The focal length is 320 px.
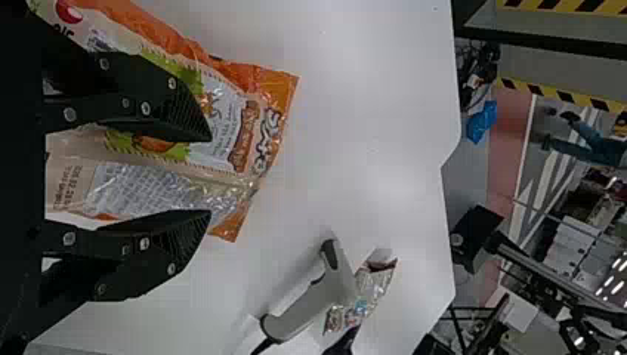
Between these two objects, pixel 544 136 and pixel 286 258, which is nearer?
pixel 286 258

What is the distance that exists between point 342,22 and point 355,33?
0.080 ft

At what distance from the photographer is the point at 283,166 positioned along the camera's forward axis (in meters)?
0.370

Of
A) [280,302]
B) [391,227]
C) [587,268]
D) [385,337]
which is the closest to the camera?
[280,302]

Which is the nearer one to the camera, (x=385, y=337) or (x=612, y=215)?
(x=385, y=337)

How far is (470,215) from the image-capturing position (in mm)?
3432

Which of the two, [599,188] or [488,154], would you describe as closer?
[488,154]

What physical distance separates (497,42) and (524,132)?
275.5 centimetres

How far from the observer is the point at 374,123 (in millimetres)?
448

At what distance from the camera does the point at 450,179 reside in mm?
2771

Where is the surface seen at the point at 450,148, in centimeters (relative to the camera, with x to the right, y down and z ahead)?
(27.8, -5.6, 65.1)

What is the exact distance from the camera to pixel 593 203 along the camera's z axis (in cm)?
919.0

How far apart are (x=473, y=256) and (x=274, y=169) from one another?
3.460m

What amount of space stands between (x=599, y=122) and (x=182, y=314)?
9041mm

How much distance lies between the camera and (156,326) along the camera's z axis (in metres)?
0.341

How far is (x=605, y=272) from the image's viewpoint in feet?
27.093

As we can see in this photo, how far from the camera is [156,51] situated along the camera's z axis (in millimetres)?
210

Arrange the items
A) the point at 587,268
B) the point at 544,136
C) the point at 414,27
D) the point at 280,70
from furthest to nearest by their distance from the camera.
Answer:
the point at 587,268 → the point at 544,136 → the point at 414,27 → the point at 280,70

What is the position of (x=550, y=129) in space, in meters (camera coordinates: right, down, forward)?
(3.276, -0.644, 4.388)

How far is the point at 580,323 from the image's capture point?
268.5 centimetres

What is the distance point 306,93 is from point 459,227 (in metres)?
3.505

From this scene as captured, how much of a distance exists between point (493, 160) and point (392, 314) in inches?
113.81

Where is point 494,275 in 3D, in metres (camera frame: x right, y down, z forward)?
(3.683, 2.036, 6.477)
